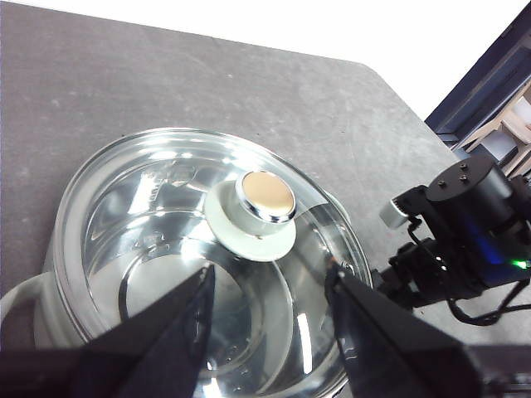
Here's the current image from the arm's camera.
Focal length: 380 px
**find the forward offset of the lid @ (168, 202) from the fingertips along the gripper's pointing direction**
20.1 centimeters

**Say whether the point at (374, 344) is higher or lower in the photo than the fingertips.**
lower

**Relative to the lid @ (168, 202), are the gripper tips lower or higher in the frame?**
lower

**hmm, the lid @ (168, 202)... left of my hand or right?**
left

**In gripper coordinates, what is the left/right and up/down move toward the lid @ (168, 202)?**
9.3 centimeters to the left; 5.0 centimeters down

